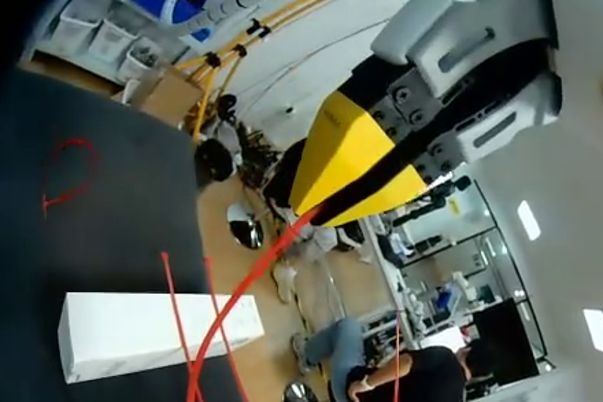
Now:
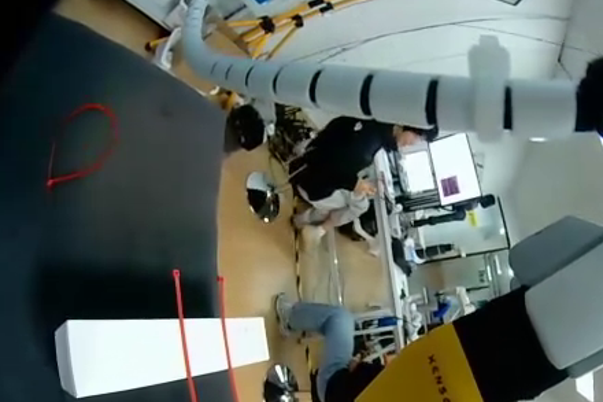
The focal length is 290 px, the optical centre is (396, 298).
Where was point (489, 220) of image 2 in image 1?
[472, 205]
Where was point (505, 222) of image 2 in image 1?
[487, 204]
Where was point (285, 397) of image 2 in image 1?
out of view
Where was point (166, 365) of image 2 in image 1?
[160, 334]
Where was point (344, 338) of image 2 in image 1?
[353, 340]
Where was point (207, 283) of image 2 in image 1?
[198, 279]
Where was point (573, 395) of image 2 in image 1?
[593, 353]
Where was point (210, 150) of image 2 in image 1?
[182, 167]
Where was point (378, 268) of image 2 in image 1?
[373, 273]
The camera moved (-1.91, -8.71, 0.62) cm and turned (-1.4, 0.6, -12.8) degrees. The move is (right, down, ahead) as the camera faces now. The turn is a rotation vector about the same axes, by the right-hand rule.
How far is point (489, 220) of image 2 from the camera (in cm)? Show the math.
In image 1: (472, 205)
Lens distortion: too large to triangulate
Estimated depth ≈ 546.3 cm
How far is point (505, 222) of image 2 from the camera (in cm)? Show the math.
In image 1: (487, 204)
Lens distortion: too large to triangulate
Estimated depth ≈ 524.5 cm
